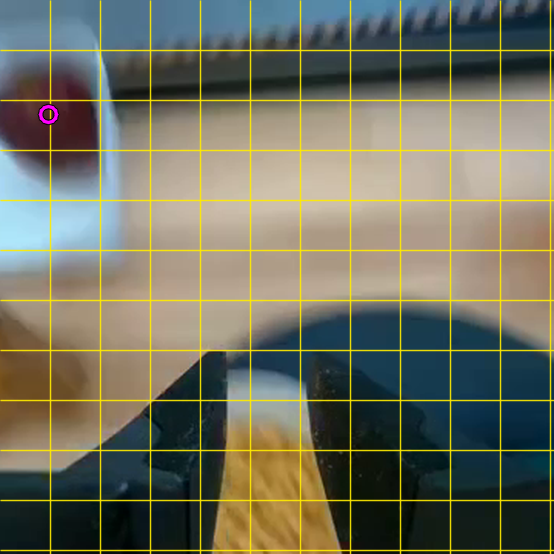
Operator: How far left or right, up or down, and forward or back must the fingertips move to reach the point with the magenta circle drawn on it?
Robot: left: 11.6 cm, up: 4.8 cm and forward: 22.7 cm
